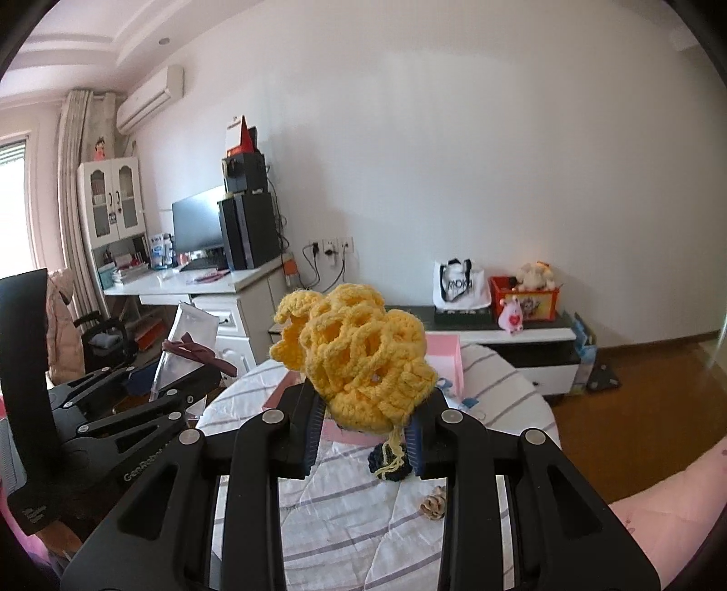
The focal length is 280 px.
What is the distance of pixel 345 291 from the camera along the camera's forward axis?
0.11m

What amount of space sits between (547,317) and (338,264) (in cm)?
103.8

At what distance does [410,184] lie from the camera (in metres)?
1.22

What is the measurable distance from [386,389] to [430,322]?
3.735 ft

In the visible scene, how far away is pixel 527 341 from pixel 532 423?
0.77 metres

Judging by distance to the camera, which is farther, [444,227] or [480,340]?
[444,227]

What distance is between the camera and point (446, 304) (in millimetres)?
1159

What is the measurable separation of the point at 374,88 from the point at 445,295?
1.04 meters

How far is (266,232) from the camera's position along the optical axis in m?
1.34

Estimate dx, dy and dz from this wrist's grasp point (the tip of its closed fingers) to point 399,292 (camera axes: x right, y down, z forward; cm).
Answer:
(19.7, -3.5, 126.9)

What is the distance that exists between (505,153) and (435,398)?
1.34m

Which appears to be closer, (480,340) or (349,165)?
(480,340)

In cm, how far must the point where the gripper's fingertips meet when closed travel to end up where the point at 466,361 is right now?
35.0

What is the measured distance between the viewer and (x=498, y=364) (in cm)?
40.0

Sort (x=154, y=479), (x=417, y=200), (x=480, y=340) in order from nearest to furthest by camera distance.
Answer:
(x=154, y=479) < (x=480, y=340) < (x=417, y=200)

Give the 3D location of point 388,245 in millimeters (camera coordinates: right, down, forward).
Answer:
(138, -224, 1336)

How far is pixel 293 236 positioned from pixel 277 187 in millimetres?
288

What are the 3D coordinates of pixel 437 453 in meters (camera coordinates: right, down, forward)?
(0.022, 0.045, 0.067)

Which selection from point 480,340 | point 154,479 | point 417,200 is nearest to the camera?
point 154,479

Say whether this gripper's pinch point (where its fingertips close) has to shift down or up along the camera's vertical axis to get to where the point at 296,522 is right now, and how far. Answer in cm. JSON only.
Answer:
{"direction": "down", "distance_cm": 18.6}

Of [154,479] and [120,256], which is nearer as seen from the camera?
[154,479]

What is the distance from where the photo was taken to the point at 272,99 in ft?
3.96

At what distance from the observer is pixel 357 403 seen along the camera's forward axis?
88 mm

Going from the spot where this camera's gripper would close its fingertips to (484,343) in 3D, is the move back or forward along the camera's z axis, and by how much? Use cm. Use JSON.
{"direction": "forward", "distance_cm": 84.8}

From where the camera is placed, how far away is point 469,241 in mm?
1231

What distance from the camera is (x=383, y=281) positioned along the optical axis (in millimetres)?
1402

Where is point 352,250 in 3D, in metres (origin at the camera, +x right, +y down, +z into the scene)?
(-0.039, -0.209, 1.389)
